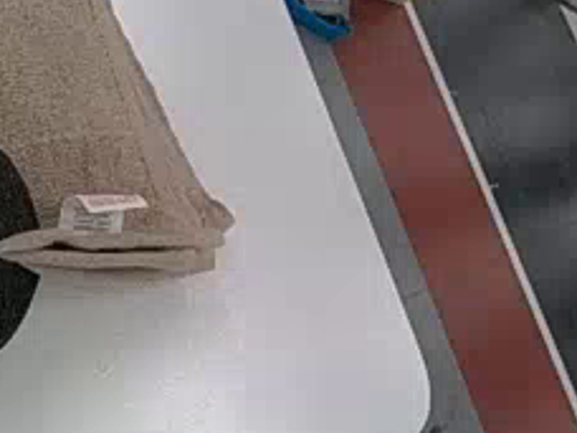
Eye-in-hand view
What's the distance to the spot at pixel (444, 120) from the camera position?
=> The camera is 8.9 feet from the spot at pixel (444, 120).
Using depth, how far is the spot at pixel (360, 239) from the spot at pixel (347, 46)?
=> My estimate is 6.7 feet.
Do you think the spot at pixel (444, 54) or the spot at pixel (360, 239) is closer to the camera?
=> I'd say the spot at pixel (360, 239).
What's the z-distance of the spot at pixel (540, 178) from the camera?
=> I'd estimate 11.4 feet.
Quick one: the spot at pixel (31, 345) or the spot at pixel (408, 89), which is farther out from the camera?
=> It would be the spot at pixel (408, 89).
